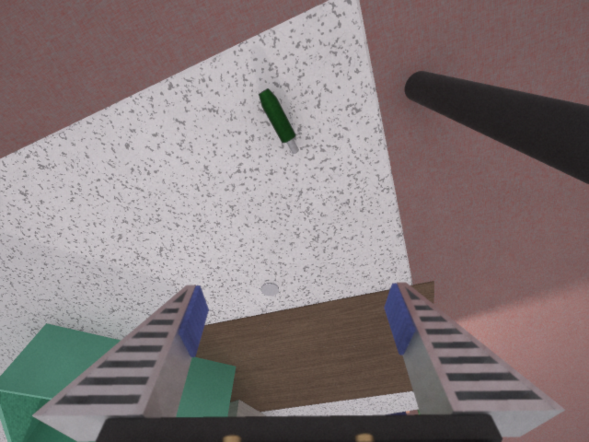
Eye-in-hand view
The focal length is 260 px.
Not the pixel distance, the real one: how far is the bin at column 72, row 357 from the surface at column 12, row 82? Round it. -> 1.07 meters
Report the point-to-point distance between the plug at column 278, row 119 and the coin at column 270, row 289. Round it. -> 0.17 meters
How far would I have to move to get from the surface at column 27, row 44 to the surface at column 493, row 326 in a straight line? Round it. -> 2.51 meters
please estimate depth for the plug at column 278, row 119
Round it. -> 0.17 meters
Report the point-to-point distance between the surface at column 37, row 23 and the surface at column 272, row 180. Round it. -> 1.09 meters
